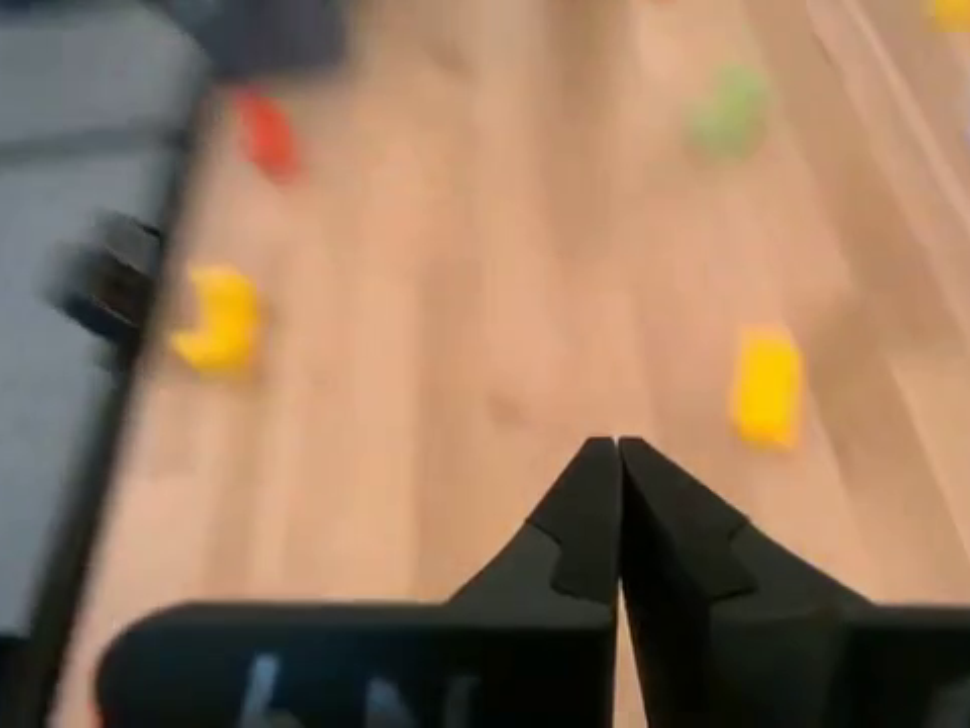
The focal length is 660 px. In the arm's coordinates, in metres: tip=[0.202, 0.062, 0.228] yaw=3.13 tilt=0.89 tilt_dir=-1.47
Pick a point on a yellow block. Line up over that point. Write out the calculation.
Yellow block: pixel (770, 367)
Where the gripper would land: (633, 652)
Offset right in the image: about 0.088 m
Offset up in the image: about 0.151 m
Image right, in the arm's axes = (cos(yaw), sin(yaw)) = (cos(3.13), sin(3.13)) = (-1.000, 0.012)
Image up, in the arm's axes = (-sin(yaw), cos(yaw)) = (-0.012, -1.000)
Move = offset right * image right + offset up * image up = 0.088 * (-1.000, 0.012) + 0.151 * (-0.012, -1.000) = (-0.090, -0.150) m
Goal = tip + move = (0.202, 0.062) + (-0.090, -0.150) = (0.112, -0.088) m
Distance to move = sqrt((-0.090)^2 + (-0.150)^2) = 0.175 m
Lined up before moving (within 0.02 m)? 0.175 >= 0.02, so no
